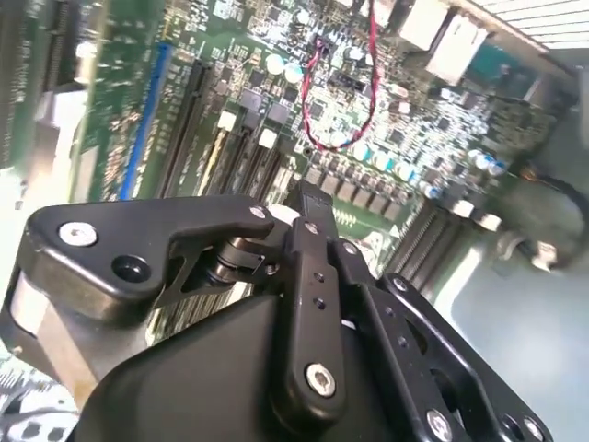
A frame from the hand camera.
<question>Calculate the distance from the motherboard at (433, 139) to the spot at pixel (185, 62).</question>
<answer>Close to 13.5 centimetres.</answer>
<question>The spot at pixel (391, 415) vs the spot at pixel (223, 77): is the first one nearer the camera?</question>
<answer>yes</answer>
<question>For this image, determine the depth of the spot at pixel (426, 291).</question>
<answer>24.0 centimetres, roughly.</answer>
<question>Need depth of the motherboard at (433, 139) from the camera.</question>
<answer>It's about 19.9 centimetres away.</answer>
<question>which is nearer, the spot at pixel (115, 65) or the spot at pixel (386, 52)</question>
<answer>Going with the spot at pixel (115, 65).</answer>
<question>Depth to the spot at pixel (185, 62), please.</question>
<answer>I'd estimate 17.2 centimetres.</answer>
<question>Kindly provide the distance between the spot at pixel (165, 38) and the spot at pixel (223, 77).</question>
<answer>approx 3.0 centimetres</answer>
